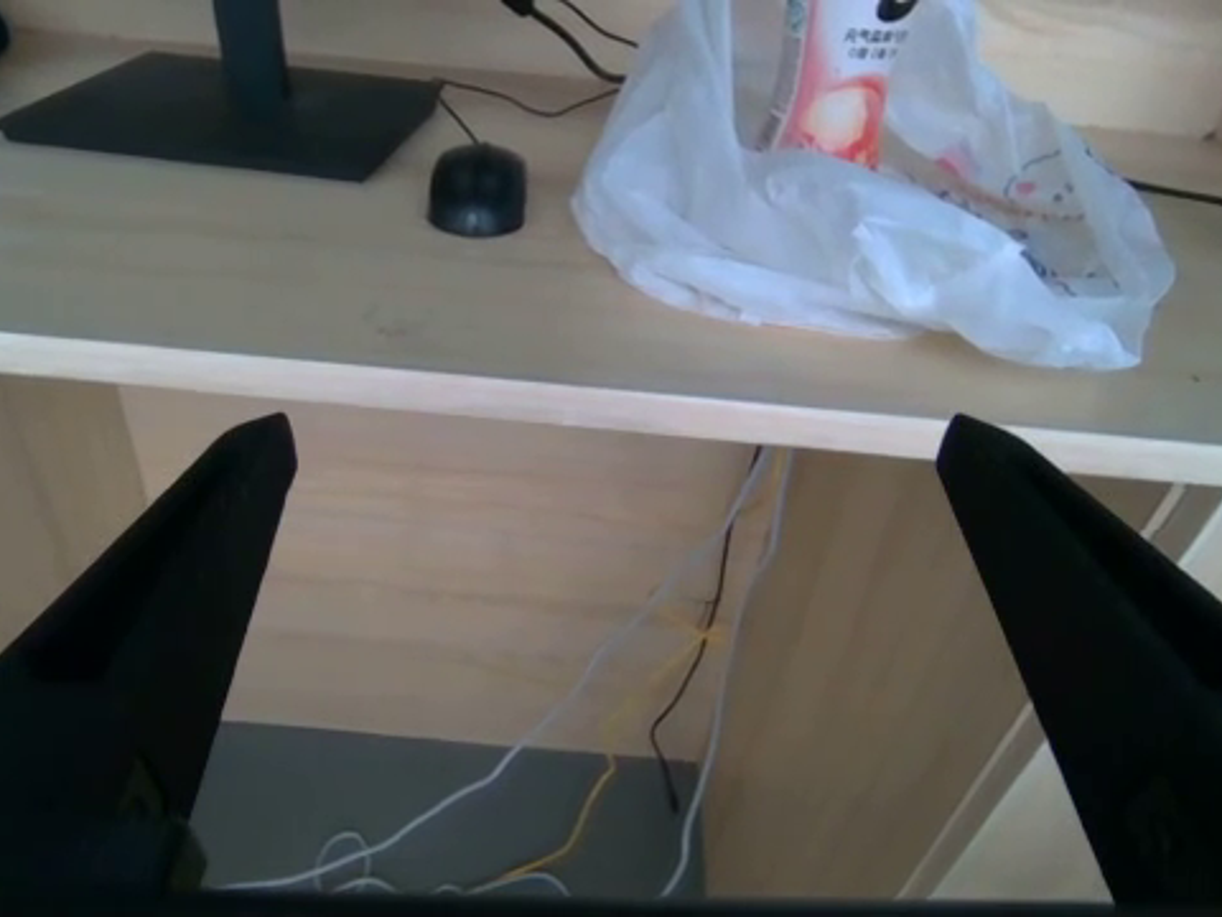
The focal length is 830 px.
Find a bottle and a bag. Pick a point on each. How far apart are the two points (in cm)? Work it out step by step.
Bottle: pixel (836, 54), depth ≈ 39.6 cm
Bag: pixel (989, 243), depth ≈ 29.7 cm
Difference in the image plane ≈ 12.0 cm
Depth difference = 39.6 − 29.7 = 9.9 cm
Straight-line distance = √(difference in the image plane² + depth difference²) = √(12.0² + 9.9²) = 15.6 cm
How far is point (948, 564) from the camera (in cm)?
52.9
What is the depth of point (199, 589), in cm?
9.5
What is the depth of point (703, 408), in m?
0.322
